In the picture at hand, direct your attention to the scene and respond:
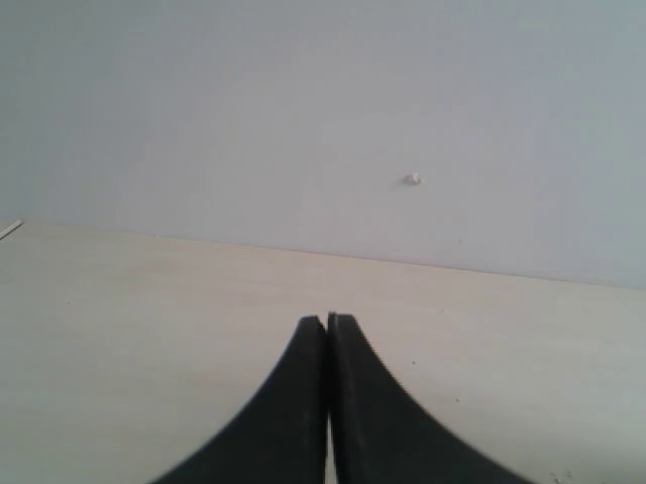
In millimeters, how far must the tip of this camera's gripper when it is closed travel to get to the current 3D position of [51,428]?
344

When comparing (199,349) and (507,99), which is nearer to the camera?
(199,349)

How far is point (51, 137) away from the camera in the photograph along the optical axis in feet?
2.03

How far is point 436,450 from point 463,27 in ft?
1.93

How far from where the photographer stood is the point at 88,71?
585 mm

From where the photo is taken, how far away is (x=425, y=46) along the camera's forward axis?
58.3cm

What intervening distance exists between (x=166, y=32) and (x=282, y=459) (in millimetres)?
586

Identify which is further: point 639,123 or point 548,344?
point 639,123

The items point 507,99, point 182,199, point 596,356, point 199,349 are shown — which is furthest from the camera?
point 182,199

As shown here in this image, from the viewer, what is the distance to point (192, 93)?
1.966ft

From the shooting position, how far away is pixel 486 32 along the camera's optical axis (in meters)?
0.58

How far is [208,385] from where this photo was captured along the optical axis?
43.3 centimetres

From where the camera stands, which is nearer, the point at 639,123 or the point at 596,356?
the point at 596,356

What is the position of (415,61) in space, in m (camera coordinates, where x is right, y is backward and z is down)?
(0.112, -0.590, -0.188)

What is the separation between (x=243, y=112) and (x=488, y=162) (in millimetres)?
320

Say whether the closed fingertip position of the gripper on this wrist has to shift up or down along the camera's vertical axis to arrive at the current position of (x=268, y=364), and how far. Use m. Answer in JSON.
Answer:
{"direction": "down", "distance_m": 0.105}

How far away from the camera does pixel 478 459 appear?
2.46 inches

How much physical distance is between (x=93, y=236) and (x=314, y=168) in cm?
30.6

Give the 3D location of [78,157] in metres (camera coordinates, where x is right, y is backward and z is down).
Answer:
(-0.305, -0.630, -0.078)

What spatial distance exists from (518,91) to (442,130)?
9.9 cm

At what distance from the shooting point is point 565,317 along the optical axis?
631 mm

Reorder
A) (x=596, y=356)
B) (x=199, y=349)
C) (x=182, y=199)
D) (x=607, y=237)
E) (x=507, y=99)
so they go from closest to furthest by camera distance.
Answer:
(x=199, y=349) → (x=596, y=356) → (x=507, y=99) → (x=182, y=199) → (x=607, y=237)

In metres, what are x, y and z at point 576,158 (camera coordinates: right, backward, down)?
(0.332, -0.651, -0.079)

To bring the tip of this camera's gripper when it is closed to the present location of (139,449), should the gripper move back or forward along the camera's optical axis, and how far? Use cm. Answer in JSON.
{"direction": "forward", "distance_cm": 24.5}

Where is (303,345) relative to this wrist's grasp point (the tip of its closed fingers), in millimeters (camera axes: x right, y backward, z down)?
(-5, 21, -7)

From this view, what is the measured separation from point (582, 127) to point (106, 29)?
0.58 m

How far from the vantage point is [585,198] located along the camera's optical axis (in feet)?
2.22
